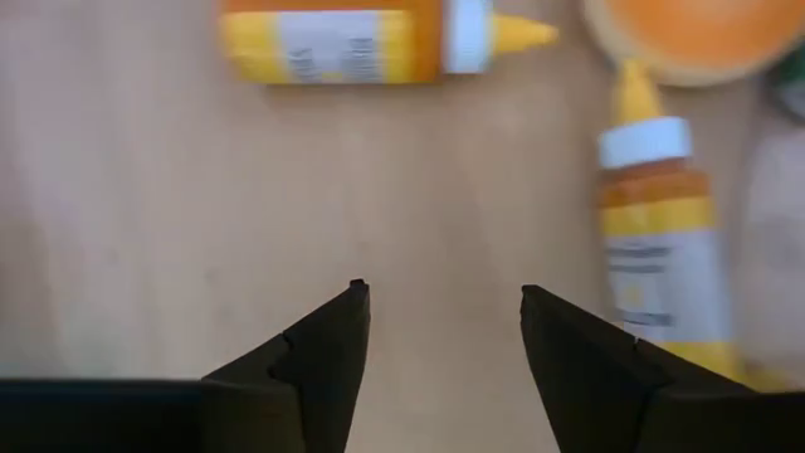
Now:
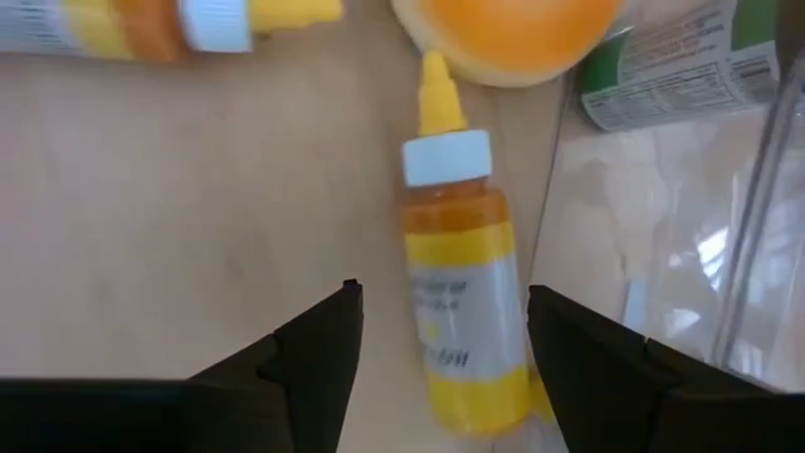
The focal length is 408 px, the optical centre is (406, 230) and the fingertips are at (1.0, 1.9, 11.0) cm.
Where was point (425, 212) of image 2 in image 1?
[624, 188]
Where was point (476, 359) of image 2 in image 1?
[681, 323]
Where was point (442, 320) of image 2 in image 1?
[643, 284]
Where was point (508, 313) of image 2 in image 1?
[713, 283]
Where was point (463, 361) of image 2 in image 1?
[668, 323]
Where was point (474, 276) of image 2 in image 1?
[676, 242]
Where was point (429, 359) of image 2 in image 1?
[630, 323]
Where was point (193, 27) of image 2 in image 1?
[452, 54]
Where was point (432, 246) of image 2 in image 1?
[630, 216]
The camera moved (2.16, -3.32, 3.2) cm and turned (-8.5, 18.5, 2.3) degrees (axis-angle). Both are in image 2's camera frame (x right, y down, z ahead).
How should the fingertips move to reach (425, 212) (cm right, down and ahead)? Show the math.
In image 1: (624, 188)
Lens distortion: small
With the camera's turn undone = (624, 188) rotated by (8.5, -18.5, -2.3) degrees = (476, 127)
Shift in y = 127 − 212 = -85 px
Pixels from centre = 127 − 230 = -103 px
Depth = (focal length × move down − pixels from centre × move ahead) / shift = (408 × (-3.32) − (-103) × 3.2) / (-85) = (-1354.56 − (-329.6)) / (-85) = -1024.96 / (-85) = 12.1 cm
Right of the camera = (x − centre x) × depth / focal length = (425 − 406) × 12.1 / 408 = 0.6 cm
Down from the camera = (y − centre y) × depth / focal length = (212 − 230) × 12.1 / 408 = -0.5 cm
Offset = (right, down, depth) − fingertips = (0.6, -0.5, 12.1) − (1.0, 1.9, 11.0) = (-0.4, -2.4, 1.1) cm
Would closing now pinch that exact spot? no
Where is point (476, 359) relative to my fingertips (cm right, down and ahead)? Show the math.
In image 1: (681, 323)
Lens distortion: small
With the camera's turn undone = (681, 323) rotated by (8.5, -18.5, -2.3) degrees = (517, 245)
Shift in y = 245 − 359 = -114 px
Pixels from centre = 245 − 230 = 15 px
Depth = (focal length × move down − pixels from centre × move ahead) / shift = (408 × (-3.32) − 15 × 3.2) / (-114) = (-1354.56 − 48) / (-114) = -1402.56 / (-114) = 12.3 cm
Right of the camera = (x − centre x) × depth / focal length = (476 − 406) × 12.3 / 408 = 2.1 cm
Down from the camera = (y − centre y) × depth / focal length = (359 − 230) × 12.3 / 408 = 3.9 cm
Offset = (right, down, depth) − fingertips = (2.1, 3.9, 12.3) − (1.0, 1.9, 11.0) = (1.1, 2.0, 1.3) cm
Would closing now pinch that exact spot? no
